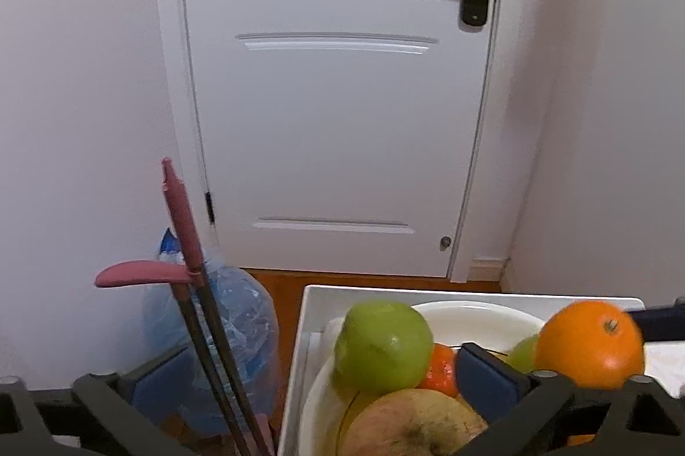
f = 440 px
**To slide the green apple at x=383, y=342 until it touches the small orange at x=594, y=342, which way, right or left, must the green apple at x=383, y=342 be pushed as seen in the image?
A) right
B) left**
A)

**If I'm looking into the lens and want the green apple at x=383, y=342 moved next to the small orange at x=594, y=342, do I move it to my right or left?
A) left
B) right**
A)

